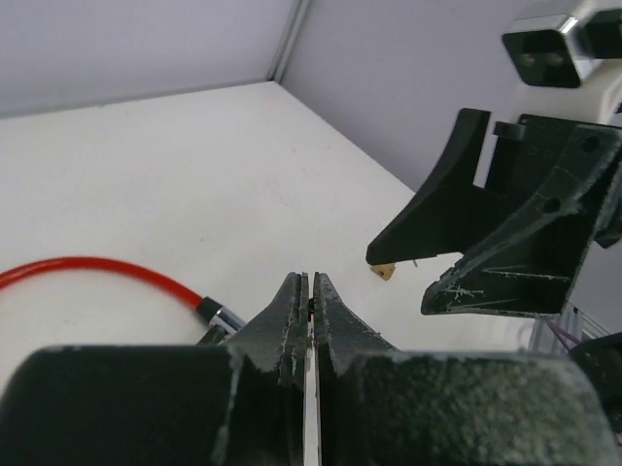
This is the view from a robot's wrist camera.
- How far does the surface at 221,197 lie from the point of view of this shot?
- Somewhere near 53.2 cm.
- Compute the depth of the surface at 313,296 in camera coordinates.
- 11.7 cm from the camera.
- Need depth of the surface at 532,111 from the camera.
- Somewhere near 22.7 cm.
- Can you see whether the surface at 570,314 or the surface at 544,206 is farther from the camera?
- It's the surface at 570,314.
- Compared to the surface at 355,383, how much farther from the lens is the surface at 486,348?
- 50.7 cm.
